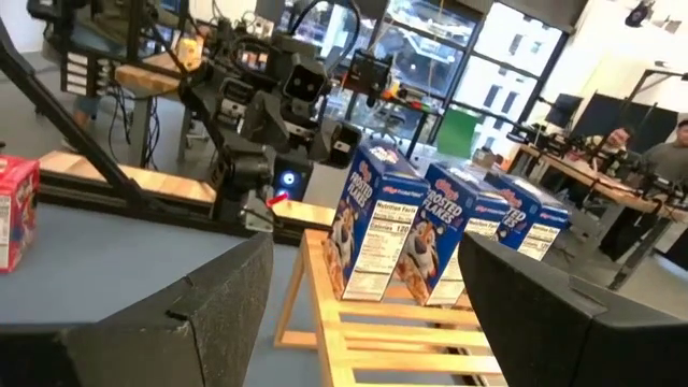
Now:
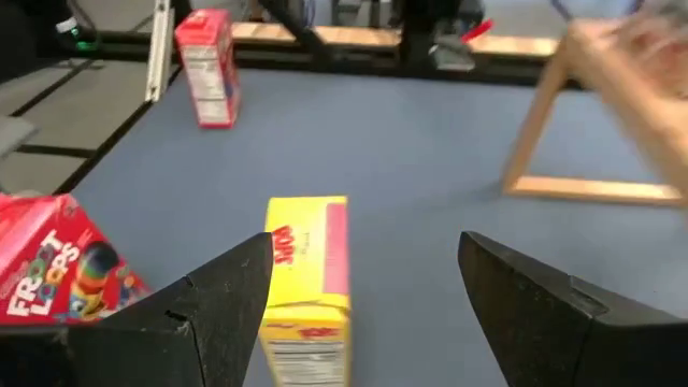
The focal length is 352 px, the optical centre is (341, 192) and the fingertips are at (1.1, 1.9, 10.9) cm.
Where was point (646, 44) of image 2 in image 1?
[331, 260]
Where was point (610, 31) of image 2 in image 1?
[322, 242]
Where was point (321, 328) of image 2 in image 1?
out of view
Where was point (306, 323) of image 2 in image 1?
out of view
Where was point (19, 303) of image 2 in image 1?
out of view
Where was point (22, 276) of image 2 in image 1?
out of view
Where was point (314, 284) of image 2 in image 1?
out of view
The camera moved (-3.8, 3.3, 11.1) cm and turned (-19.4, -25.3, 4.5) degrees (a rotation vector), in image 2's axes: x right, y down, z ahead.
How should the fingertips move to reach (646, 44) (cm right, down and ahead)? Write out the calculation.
Match in image 1: (331, 260)
Lens distortion: small
With the camera's turn undone = (331, 260) rotated by (19.4, 25.3, -4.5) degrees = (497, 132)
Disparity in x = 497 − 646 = -149 px
Pixels from centre = 497 − 341 = 156 px
Depth = (focal length × move right − pixels from centre × move ahead) / disparity = (352 × (-3.8) − 156 × 11.1) / (-149) = (-1337.6 − 1731.6) / (-149) = -3069.2 / (-149) = 20.6 cm
Right of the camera ≈ 18.1 cm
Down from the camera ≈ -8.7 cm
From the fingertips = (right, down, depth) − fingertips = (18.1, -8.7, 20.6) − (1.1, 1.9, 10.9) = (17.0, -10.6, 9.7) cm
If I closed now, would that point be between the fingertips? no
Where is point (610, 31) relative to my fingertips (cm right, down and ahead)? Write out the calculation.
Match in image 1: (322, 242)
Lens distortion: small
With the camera's turn undone = (322, 242) rotated by (19.4, 25.3, -4.5) degrees = (486, 114)
Disparity in x = 486 − 610 = -124 px
Pixels from centre = 486 − 341 = 145 px
Depth = (focal length × move right − pixels from centre × move ahead) / disparity = (352 × (-3.8) − 145 × 11.1) / (-124) = (-1337.6 − 1609.5) / (-124) = -2947.1 / (-124) = 23.8 cm
Right of the camera ≈ 18.4 cm
Down from the camera ≈ -11.0 cm
From the fingertips = (right, down, depth) − fingertips = (18.4, -11.0, 23.8) − (1.1, 1.9, 10.9) = (17.3, -12.9, 12.9) cm
If I closed now, would that point be between the fingertips? no
